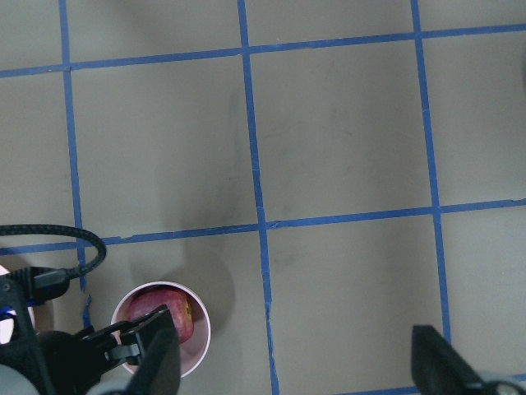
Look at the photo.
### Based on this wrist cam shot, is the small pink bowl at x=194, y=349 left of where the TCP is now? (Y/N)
Y

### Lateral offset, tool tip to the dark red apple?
0.125 meters to the left

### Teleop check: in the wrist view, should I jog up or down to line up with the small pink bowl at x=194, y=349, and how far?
0.166 meters down

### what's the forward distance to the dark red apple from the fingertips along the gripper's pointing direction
~0.299 meters

